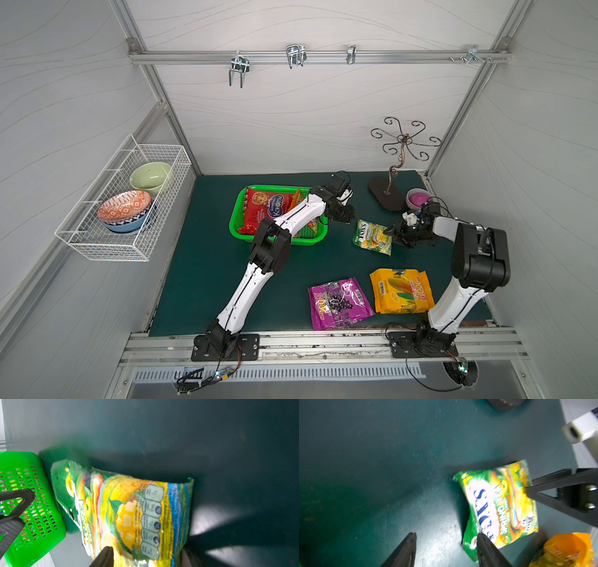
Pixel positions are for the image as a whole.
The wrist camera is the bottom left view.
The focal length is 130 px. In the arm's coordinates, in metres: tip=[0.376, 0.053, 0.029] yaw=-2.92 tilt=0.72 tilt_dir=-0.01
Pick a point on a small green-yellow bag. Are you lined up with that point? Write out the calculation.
Small green-yellow bag: at (135, 511)
Going straight down, the gripper lands at: (147, 557)
Offset right in the image ≈ -0.005 m
Offset up in the image ≈ 0.036 m
Image right, in the arm's axes = (cos(yaw), sin(yaw)) = (cos(-2.92), sin(-2.92)) = (-0.976, -0.220)
Image up, in the arm's axes = (-sin(yaw), cos(yaw)) = (0.220, -0.976)
Move = offset right × image right + offset up × image up = -0.005 × (-0.976, -0.220) + 0.036 × (0.220, -0.976) = (0.013, -0.034) m
New position = tip + move = (0.376, 0.053) + (0.013, -0.034) = (0.389, 0.019) m
Length of the move = √(0.013² + (-0.034)²) = 0.036 m
Lined up (within 0.02 m)? 0.036 ≥ 0.02, so no
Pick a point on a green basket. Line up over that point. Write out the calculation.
Green basket: at (11, 461)
Going straight down, the gripper lands at: (147, 557)
Offset right in the image ≈ -0.293 m
Offset up in the image ≈ 0.031 m
Image right, in the arm's axes = (cos(yaw), sin(yaw)) = (cos(-2.92), sin(-2.92)) = (-0.976, -0.220)
Image up, in the arm's axes = (-sin(yaw), cos(yaw)) = (0.220, -0.976)
Move = offset right × image right + offset up × image up = -0.293 × (-0.976, -0.220) + 0.031 × (0.220, -0.976) = (0.293, 0.034) m
New position = tip + move = (0.376, 0.053) + (0.293, 0.034) = (0.669, 0.087) m
Length of the move = √(0.293² + 0.034²) = 0.295 m
Lined up already (within 0.02 m)? 0.295 ≥ 0.02, so no
